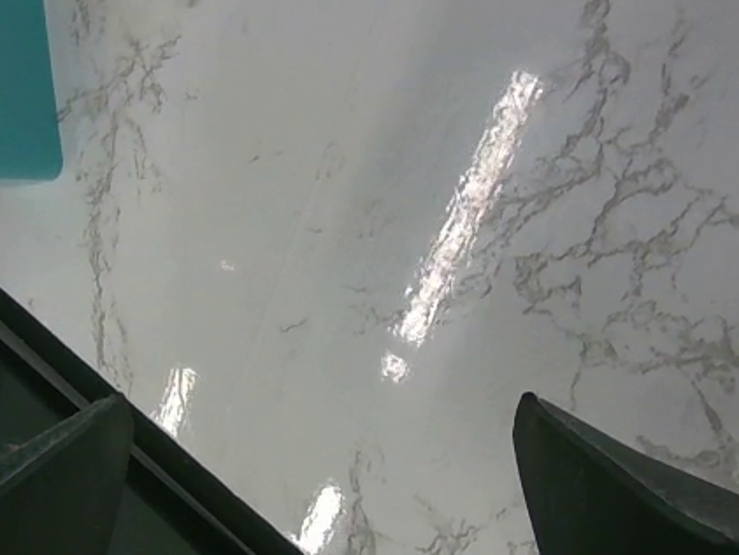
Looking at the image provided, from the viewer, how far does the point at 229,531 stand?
0.28 meters

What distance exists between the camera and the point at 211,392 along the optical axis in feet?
0.89

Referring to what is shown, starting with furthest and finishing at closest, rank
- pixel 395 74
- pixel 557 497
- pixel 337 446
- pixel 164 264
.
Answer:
pixel 164 264, pixel 337 446, pixel 395 74, pixel 557 497

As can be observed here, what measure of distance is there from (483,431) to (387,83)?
4.44 inches

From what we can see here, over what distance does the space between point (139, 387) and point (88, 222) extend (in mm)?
76

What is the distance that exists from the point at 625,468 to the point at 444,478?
128 mm

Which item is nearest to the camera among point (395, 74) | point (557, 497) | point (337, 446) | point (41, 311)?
point (557, 497)

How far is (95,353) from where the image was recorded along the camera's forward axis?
0.30 meters

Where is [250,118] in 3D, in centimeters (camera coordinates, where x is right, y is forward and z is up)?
(-4.3, 24.6, 5.6)

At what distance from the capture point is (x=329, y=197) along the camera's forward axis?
0.23 meters

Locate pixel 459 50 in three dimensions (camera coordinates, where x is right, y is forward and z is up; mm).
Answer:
(26, 206, 66)

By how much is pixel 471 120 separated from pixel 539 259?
0.04 meters

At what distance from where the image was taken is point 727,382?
18.1cm

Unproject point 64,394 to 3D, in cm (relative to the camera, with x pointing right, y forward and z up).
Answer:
(-15.0, 32.5, -5.7)

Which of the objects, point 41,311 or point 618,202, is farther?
point 41,311

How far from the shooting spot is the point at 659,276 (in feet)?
0.61

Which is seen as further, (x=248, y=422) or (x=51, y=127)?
(x=51, y=127)

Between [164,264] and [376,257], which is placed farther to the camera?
[164,264]

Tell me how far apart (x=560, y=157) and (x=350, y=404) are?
10.7cm

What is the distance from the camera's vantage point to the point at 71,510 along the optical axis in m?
0.11

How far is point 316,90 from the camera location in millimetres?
231

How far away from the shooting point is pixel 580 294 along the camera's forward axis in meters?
0.20
